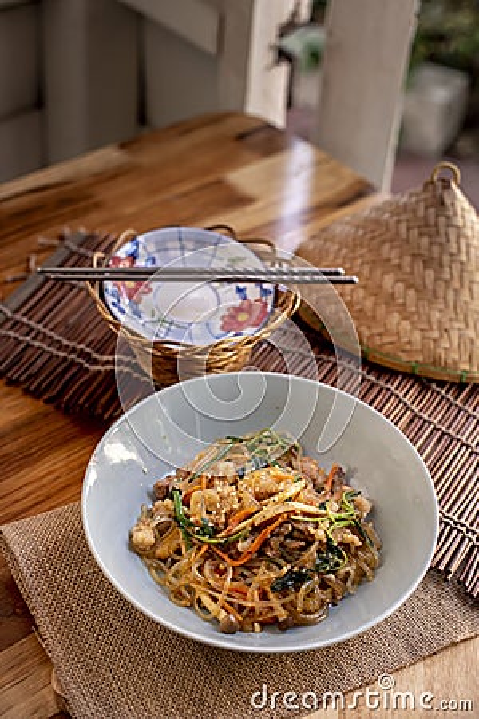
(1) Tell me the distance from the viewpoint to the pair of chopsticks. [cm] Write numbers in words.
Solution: One hundred ten centimetres.
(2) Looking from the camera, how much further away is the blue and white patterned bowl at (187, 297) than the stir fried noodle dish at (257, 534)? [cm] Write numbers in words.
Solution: Sixteen centimetres.
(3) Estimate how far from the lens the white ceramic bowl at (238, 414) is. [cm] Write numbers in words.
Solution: One hundred six centimetres.
